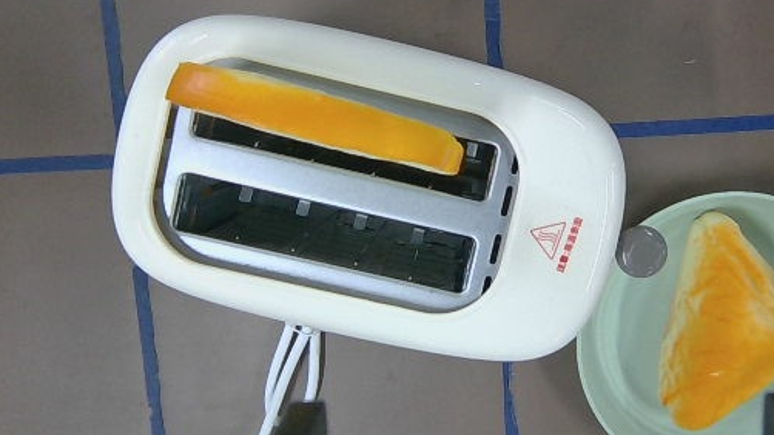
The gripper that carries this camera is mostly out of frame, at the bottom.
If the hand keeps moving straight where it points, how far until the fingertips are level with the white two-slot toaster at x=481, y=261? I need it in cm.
Estimated 15.4cm.

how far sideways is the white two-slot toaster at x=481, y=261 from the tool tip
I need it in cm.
Close to 1.5cm left.

